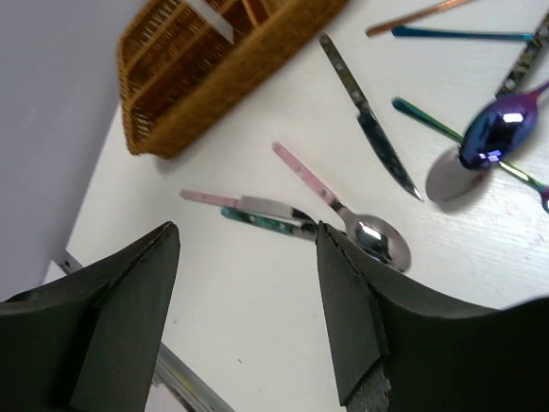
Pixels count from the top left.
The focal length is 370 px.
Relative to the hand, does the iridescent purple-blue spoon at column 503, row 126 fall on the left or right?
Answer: right
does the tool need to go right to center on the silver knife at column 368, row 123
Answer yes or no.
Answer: Yes.
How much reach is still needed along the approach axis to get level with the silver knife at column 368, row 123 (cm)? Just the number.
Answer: 20.9
